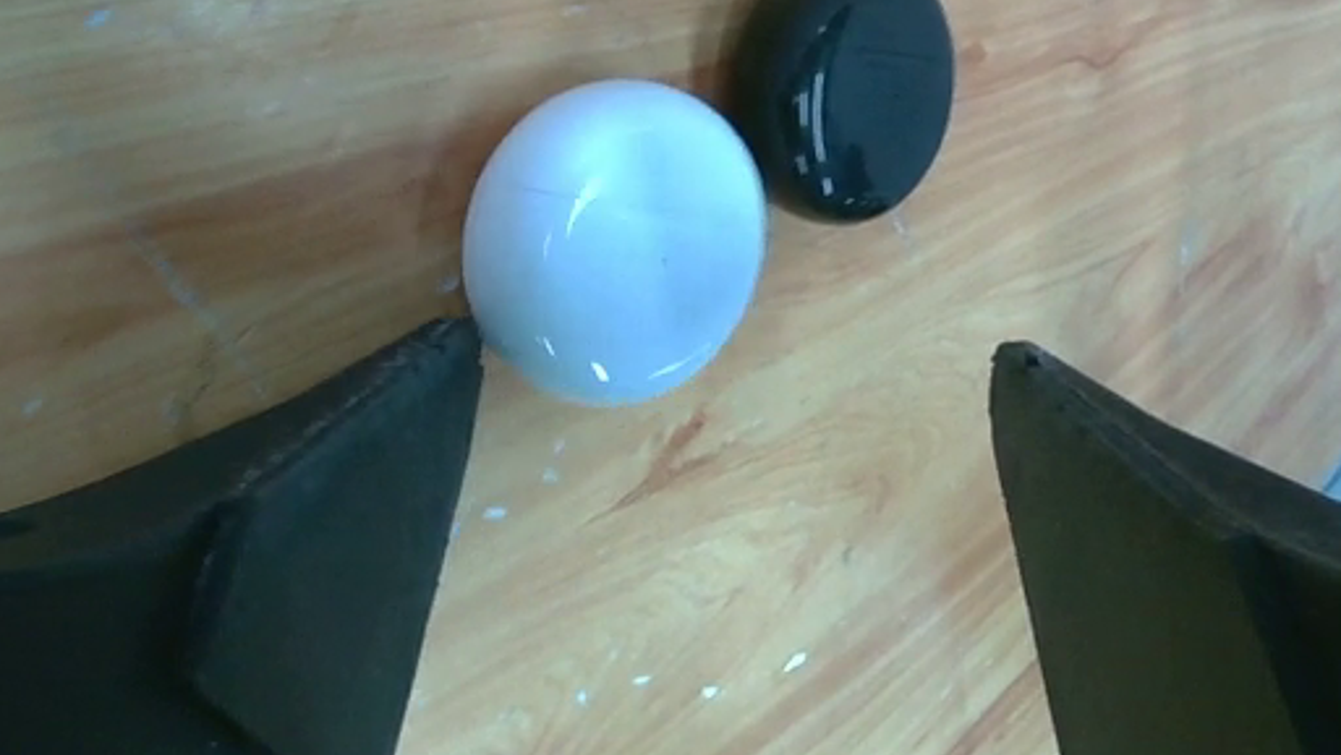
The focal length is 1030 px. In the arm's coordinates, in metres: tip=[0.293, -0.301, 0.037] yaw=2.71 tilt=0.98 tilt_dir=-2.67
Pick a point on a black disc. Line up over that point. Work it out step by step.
Black disc: at (843, 56)
Where the gripper would land: (680, 341)
Gap right in the picture ≈ 0.031 m
Gap up in the picture ≈ 0.044 m
Picture right, in the arm's axes = (cos(yaw), sin(yaw)) = (cos(2.71), sin(2.71)) = (-0.908, 0.418)
Picture up, in the arm's axes = (-sin(yaw), cos(yaw)) = (-0.418, -0.908)
Move = gap right * picture right + gap up * picture up = 0.031 * (-0.908, 0.418) + 0.044 * (-0.418, -0.908) = (-0.047, -0.027) m
New position = tip + move = (0.293, -0.301) + (-0.047, -0.027) = (0.246, -0.328) m
Distance to move = sqrt((-0.047)^2 + (-0.027)^2) = 0.054 m
Lined up already (within 0.02 m)? 0.054 >= 0.02, so no
